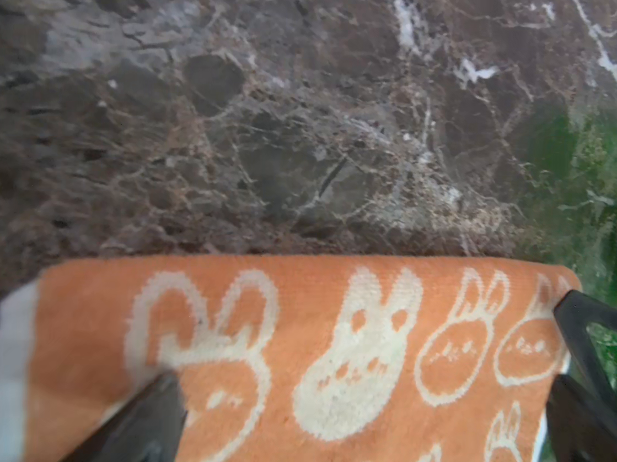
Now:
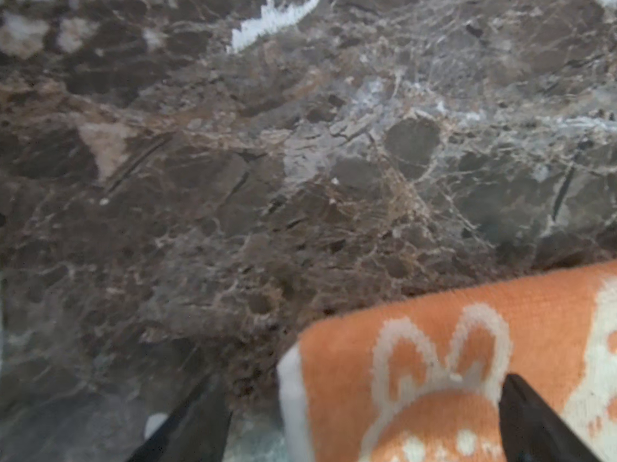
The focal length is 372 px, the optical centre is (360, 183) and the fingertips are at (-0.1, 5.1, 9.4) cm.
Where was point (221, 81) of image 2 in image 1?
out of view
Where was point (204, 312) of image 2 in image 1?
out of view
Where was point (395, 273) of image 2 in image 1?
[157, 203]
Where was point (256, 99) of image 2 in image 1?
out of view
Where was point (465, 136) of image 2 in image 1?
[266, 96]
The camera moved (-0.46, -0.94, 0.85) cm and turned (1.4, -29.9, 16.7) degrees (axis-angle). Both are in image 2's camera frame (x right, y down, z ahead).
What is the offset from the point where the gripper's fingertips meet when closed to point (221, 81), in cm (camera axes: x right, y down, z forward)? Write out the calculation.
Match in image 1: out of view, so can't triangulate
Depth ~ 10.4 cm
Right of the camera ~ -3.9 cm
Down from the camera ~ -2.7 cm
Offset = (right, down, depth) - fingertips = (-3.9, -2.7, 10.4) - (-0.1, 5.1, 9.4) = (-3.8, -7.8, 1.0) cm
Is that point where the fingertips would close? no
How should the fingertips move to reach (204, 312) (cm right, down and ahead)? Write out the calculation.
Match in image 1: out of view, so can't triangulate
Depth ~ 10.3 cm
Right of the camera ~ -4.3 cm
Down from the camera ~ 3.3 cm
Offset = (right, down, depth) - fingertips = (-4.3, 3.3, 10.3) - (-0.1, 5.1, 9.4) = (-4.2, -1.8, 0.9) cm
Is that point where the fingertips would close? no
